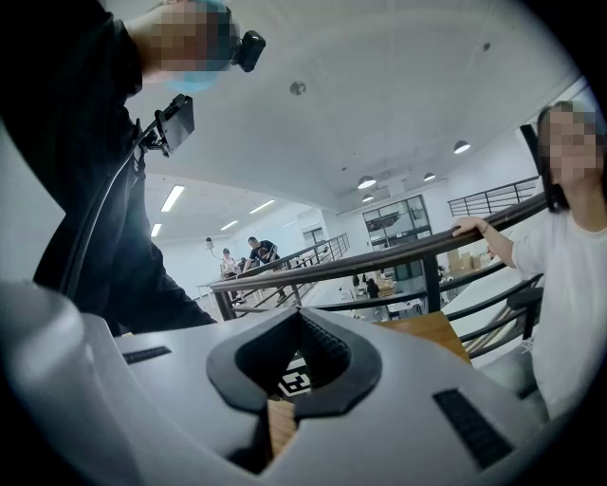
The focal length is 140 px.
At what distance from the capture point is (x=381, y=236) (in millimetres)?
7374

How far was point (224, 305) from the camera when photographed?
1193 millimetres

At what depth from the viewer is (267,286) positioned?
2.866 ft

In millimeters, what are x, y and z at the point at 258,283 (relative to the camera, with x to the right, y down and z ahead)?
(-281, 288, 904)

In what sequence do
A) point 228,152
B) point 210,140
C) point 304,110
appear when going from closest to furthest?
1. point 210,140
2. point 228,152
3. point 304,110

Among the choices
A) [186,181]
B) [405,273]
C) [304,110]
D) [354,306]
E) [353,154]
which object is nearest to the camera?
[354,306]

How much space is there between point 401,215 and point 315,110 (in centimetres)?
715.6

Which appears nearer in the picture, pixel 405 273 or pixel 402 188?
pixel 402 188

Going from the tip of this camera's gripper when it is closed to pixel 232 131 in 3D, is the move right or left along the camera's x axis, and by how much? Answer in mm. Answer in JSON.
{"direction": "left", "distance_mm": 992}

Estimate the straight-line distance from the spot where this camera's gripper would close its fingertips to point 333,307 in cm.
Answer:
68.2

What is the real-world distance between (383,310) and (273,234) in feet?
18.737

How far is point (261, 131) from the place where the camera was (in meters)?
2.270

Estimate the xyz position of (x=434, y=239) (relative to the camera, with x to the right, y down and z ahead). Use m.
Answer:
(0.524, 0.000, 0.443)

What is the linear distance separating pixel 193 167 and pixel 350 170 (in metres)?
5.435

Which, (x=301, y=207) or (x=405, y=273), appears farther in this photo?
(x=405, y=273)

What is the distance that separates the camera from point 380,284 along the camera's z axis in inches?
263.88

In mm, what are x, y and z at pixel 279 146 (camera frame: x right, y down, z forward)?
(-473, -2018, 2785)

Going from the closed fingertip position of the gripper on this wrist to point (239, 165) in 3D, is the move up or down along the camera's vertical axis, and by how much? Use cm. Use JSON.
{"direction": "up", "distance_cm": 110.1}

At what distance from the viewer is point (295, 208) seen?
20.031ft

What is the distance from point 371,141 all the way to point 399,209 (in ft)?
15.882

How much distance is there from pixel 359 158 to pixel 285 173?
3.256m

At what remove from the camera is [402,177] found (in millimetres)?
5388

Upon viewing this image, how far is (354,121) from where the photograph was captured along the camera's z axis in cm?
279.7

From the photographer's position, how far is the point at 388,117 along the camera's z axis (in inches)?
104.99

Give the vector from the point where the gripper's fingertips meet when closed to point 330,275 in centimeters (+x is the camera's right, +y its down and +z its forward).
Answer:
(14.7, 12.0, 56.0)

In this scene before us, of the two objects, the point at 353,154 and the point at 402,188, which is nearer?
the point at 353,154

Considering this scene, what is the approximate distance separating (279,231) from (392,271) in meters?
6.836
